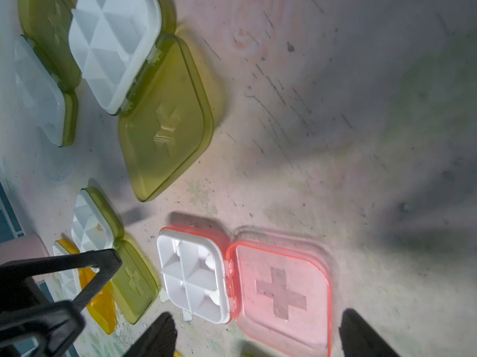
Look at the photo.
I need the approach-axis distance from the fingertips to the white tray at pixel (189, 254). 6.6 centimetres
How far across, left or right, is the white tray at pixel (189, 254) from the jaws? 4.6 centimetres to the left
